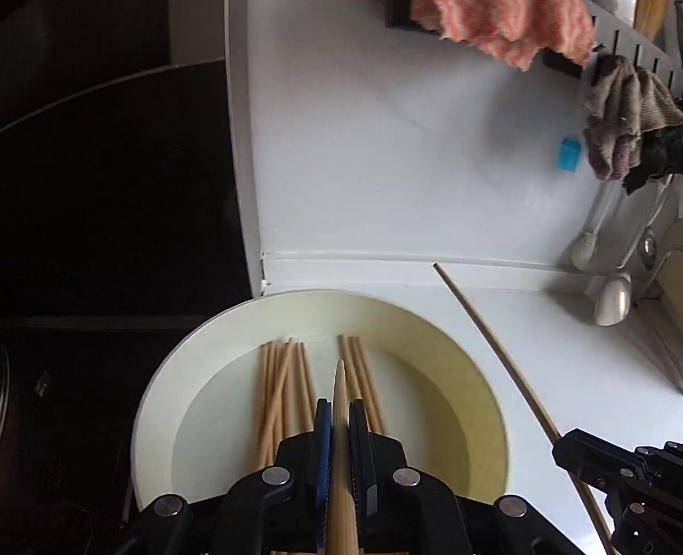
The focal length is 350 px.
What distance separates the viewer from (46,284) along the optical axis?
33.7cm

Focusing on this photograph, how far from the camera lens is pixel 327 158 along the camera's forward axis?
37.1 centimetres

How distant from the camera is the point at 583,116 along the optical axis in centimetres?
32.4

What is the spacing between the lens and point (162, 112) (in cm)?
24.3

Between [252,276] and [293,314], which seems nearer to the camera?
[293,314]

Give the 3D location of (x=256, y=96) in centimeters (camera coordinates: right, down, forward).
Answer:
(-8.6, -19.2, 31.9)

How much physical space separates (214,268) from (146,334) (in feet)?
0.444

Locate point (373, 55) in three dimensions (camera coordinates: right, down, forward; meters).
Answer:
(0.032, -0.228, 0.299)

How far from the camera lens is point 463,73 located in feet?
1.013

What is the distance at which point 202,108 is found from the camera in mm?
247

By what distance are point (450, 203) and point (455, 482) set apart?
316 millimetres

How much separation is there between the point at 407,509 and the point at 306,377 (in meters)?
0.258

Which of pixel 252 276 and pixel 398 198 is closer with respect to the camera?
pixel 252 276

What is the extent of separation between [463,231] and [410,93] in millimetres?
196

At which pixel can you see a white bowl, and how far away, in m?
(160, 425), 0.234 m

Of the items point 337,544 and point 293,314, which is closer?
point 337,544

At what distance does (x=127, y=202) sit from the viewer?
0.290 m

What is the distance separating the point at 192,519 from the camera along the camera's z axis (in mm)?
59
